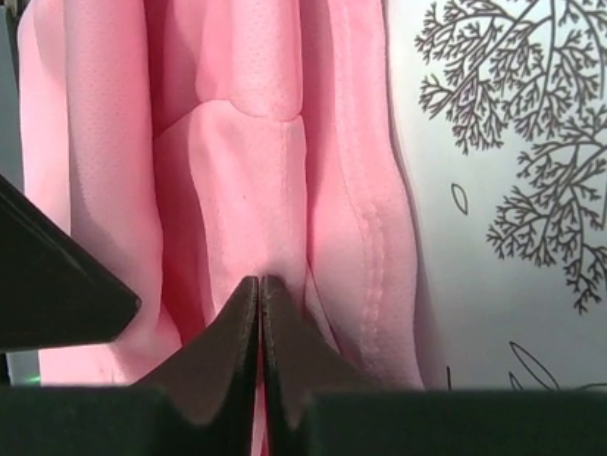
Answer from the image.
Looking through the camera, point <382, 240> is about 111 millimetres away.
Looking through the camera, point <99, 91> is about 130 millimetres away.
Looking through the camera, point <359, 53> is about 110 millimetres away.
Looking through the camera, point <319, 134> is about 123 millimetres away.
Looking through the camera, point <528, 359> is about 95 millimetres away.
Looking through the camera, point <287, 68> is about 118 millimetres away.
